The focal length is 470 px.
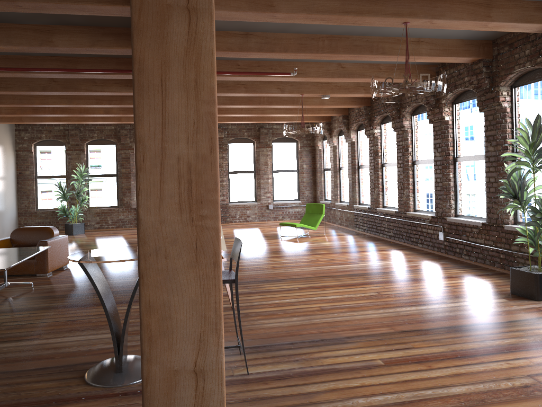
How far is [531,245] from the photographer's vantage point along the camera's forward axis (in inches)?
248

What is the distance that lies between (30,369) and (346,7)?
4.42 metres

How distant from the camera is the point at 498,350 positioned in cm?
383

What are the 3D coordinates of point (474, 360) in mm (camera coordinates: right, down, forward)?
(1583, 1385, 3648)

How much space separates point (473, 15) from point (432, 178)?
4289 mm

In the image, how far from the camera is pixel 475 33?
649cm

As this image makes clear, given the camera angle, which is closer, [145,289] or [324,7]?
[145,289]

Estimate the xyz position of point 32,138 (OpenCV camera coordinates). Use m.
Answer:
(-7.21, -1.30, 14.15)

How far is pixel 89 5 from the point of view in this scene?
438 cm

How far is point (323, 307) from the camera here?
5261mm

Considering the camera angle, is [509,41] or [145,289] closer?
[145,289]

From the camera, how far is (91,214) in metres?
14.5

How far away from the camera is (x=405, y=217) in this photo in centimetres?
974

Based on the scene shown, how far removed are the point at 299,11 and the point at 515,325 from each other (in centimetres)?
371

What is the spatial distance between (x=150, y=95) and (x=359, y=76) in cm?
683

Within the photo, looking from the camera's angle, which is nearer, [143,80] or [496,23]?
[143,80]

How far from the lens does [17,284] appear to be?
648cm

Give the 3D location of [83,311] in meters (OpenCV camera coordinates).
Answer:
(-2.13, 1.48, 5.34)

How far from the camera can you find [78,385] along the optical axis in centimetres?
340

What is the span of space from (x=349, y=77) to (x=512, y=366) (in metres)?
5.50

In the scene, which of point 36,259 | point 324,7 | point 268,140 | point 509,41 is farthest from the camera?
point 268,140

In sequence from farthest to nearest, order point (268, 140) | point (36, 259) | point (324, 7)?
point (268, 140) → point (36, 259) → point (324, 7)

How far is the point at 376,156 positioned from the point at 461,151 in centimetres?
317
